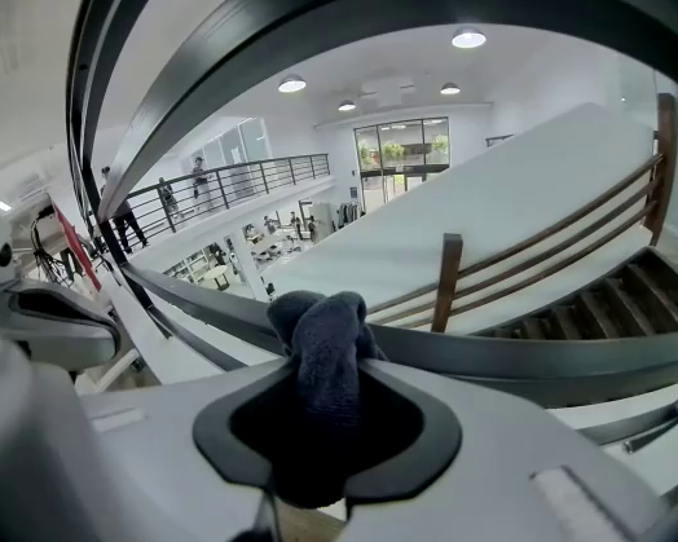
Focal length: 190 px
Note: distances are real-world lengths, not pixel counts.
How far is the point at (483, 179) located from the point at (340, 210)? -> 21.9 feet
The point at (491, 225) is how far from the camera? -> 3.9 feet
The point at (479, 243) to the point at (510, 304), how far? -> 2.1 feet
How far off is the point at (299, 109) from whoever took this picture? -> 15.4 feet
Determine whether the point at (408, 101) or the point at (340, 210) is closer to the camera. -> the point at (408, 101)
How much distance separates the camera from the point at (510, 304)? -> 4.4 feet
